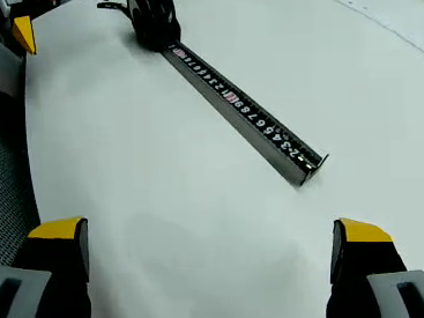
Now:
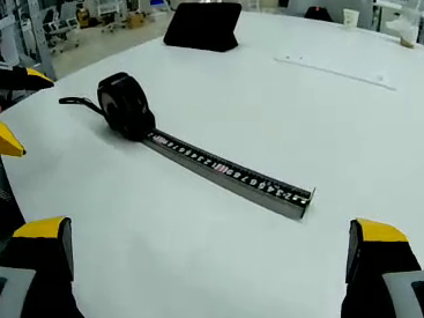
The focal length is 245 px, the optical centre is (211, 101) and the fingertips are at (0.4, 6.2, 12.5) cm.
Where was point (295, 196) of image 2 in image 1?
[302, 157]
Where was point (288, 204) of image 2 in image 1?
[290, 162]
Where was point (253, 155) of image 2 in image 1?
[274, 93]
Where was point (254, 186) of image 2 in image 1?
[260, 129]
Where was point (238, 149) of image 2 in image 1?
[260, 83]
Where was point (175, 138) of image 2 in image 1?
[194, 53]
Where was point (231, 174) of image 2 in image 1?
[240, 107]
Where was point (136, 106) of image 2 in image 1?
[161, 14]
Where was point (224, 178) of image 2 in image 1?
[231, 110]
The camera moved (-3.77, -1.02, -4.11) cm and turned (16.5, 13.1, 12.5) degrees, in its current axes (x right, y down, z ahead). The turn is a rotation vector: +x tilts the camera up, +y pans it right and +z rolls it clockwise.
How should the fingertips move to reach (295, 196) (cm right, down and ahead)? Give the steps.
Same point in image 1: (302, 157)
Lens distortion: too large to triangulate
Depth by eye ≈ 21.0 cm
Right of the camera ≈ 8.0 cm
Down from the camera ≈ 9.0 cm
Offset = (right, down, depth) - fingertips = (8.0, 9.0, 21.0) - (0.4, 6.2, 12.5) = (7.6, 2.8, 8.5) cm
Between the fingers? no
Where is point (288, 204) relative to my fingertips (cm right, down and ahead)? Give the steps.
Same point in image 1: (290, 162)
Lens distortion: too large to triangulate
Depth by eye ≈ 20.7 cm
Right of the camera ≈ 7.2 cm
Down from the camera ≈ 9.5 cm
Offset = (right, down, depth) - fingertips = (7.2, 9.5, 20.7) - (0.4, 6.2, 12.5) = (6.8, 3.3, 8.2) cm
Between the fingers? no
